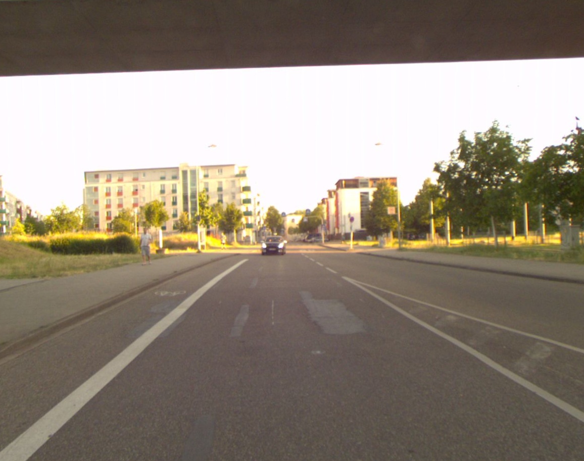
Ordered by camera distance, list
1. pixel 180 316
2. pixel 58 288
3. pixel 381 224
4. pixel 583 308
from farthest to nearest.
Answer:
pixel 381 224, pixel 58 288, pixel 583 308, pixel 180 316

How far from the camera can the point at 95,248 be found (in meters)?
34.2

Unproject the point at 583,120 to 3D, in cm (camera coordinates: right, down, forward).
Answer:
(1527, -575, 2478)

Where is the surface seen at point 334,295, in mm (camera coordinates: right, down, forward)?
(1066, 1667, 11782)

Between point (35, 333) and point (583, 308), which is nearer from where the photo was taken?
point (35, 333)

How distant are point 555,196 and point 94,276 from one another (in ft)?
64.6

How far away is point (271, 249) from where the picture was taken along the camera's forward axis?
112ft

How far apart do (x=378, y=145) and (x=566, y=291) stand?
1023 inches

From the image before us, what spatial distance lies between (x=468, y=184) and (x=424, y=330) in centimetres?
2324

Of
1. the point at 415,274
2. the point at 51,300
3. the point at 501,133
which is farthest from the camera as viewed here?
the point at 501,133

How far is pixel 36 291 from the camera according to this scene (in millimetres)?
12388

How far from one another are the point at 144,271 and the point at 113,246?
1770 cm

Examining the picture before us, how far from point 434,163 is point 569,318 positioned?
819 inches

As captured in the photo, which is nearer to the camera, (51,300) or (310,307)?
(310,307)

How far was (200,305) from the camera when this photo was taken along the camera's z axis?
10.5 meters

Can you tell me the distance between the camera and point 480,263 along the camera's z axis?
2105 cm

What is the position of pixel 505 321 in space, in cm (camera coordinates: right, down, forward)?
(378, 163, 826)

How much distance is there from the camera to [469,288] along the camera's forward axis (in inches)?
518

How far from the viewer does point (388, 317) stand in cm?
885

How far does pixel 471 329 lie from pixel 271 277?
9894mm

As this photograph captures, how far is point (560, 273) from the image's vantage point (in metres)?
15.7

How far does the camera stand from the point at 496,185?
27445mm

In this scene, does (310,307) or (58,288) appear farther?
(58,288)
